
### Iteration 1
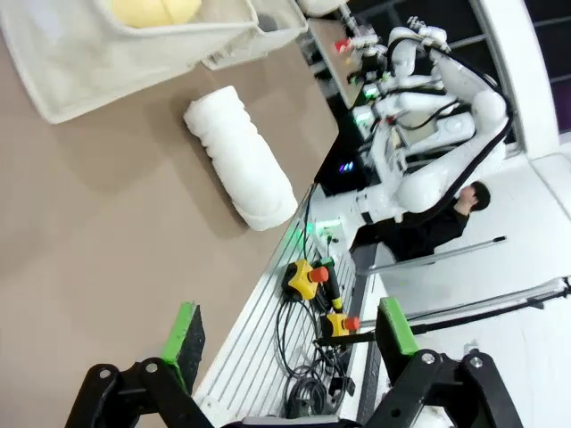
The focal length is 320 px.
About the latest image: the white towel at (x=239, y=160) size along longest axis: 8 inches.

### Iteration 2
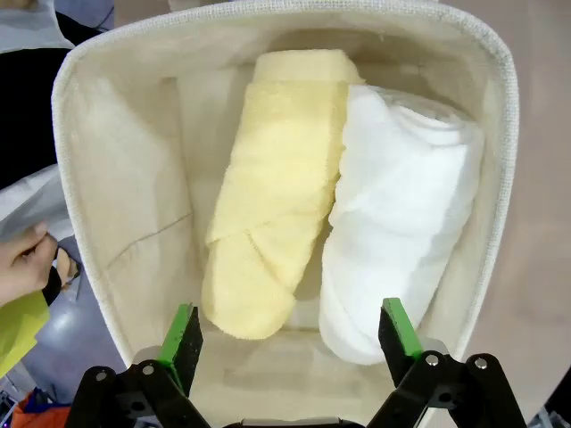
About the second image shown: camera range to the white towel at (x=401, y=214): 7 inches.
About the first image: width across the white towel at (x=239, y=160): 3 inches.
